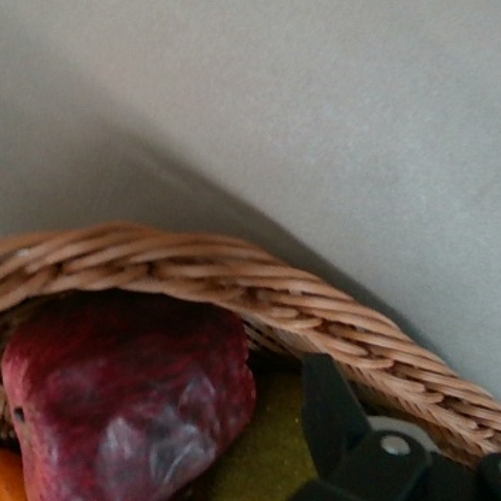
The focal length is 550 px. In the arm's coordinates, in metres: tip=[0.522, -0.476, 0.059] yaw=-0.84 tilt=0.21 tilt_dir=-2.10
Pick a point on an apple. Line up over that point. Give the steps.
Apple: at (128, 412)
Where the gripper would land: (140, 384)
Gap right in the image ≈ -0.003 m
Gap up in the image ≈ -0.002 m
Image right, in the arm's axes = (cos(yaw), sin(yaw)) = (cos(-0.84), sin(-0.84)) = (0.667, -0.745)
Image up, in the arm's axes = (-sin(yaw), cos(yaw)) = (0.745, 0.667)
Move = gap right × image right + gap up × image up = -0.003 × (0.667, -0.745) + (-0.002) × (0.745, 0.667) = (-0.003, 0.001) m
Target = tip + move = (0.522, -0.476) + (-0.003, 0.001) = (0.519, -0.475) m
Distance to move = √((-0.003)² + 0.001²) = 0.003 m
Lined up before the move (within 0.02 m)? 0.003 < 0.02, so yes
